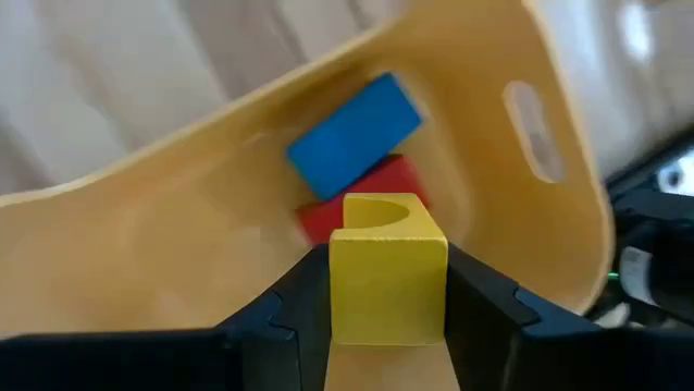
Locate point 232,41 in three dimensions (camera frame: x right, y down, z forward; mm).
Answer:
(-56, -75, 174)

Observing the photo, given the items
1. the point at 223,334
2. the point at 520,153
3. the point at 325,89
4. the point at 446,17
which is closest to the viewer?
the point at 223,334

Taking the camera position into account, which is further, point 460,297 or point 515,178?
point 515,178

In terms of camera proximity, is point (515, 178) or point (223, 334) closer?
point (223, 334)

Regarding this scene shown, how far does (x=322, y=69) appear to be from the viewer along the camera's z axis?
0.142 m

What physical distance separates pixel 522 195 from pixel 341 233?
0.120m

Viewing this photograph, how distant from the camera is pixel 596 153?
9.30 inches

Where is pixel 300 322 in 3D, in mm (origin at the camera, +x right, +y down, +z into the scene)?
(-8, 23, 63)

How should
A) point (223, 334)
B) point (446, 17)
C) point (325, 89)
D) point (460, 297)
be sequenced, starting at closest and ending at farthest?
point (223, 334) < point (460, 297) < point (446, 17) < point (325, 89)

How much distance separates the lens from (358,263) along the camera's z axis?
0.281ft

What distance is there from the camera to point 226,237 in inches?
7.27

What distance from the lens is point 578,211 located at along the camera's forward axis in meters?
0.147

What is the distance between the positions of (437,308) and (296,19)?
0.156m

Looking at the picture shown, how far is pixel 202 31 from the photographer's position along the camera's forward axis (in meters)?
0.170

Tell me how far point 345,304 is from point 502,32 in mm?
114

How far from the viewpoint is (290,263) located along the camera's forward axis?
0.194m

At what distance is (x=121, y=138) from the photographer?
16.9 centimetres

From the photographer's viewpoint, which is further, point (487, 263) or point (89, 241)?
point (487, 263)

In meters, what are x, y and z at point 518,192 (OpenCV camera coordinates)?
(0.085, -0.002, 0.174)

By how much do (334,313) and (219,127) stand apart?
0.093 meters

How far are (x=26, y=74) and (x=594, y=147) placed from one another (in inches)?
12.54

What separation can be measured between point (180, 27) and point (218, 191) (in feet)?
0.259

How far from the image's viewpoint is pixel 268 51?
178mm
